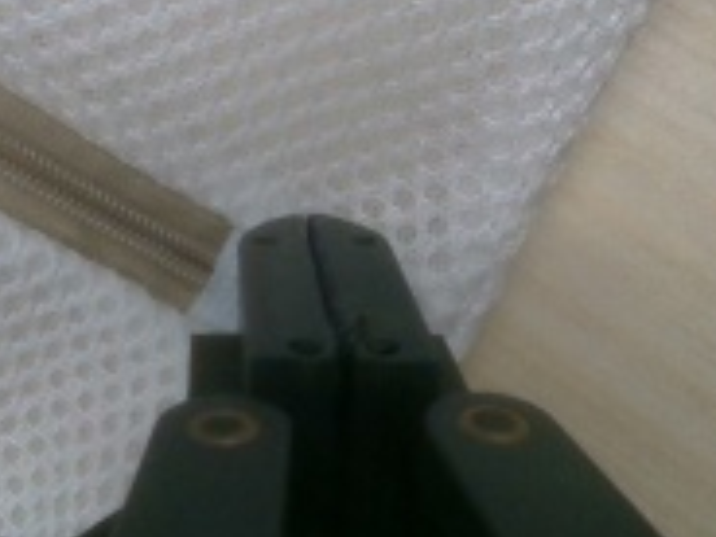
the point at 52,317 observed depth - 11.0 cm
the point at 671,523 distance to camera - 11.1 cm
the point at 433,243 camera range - 10.7 cm
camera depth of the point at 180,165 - 10.9 cm
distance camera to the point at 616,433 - 11.1 cm
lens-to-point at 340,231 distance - 9.2 cm
